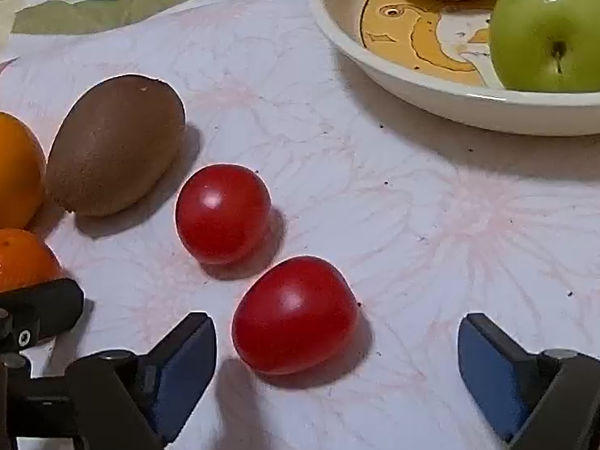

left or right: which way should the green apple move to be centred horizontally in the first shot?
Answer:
left
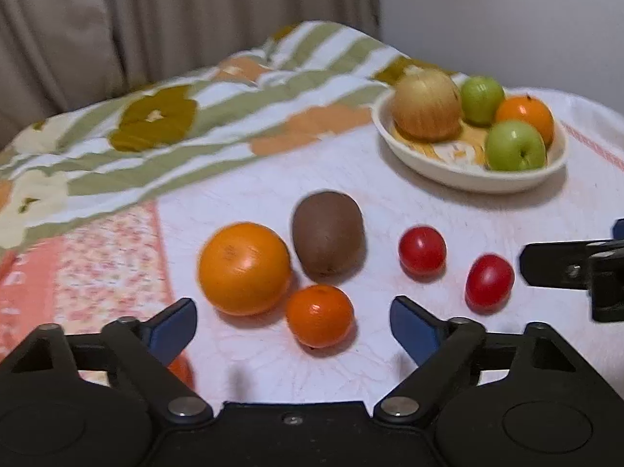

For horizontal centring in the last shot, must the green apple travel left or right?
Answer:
left
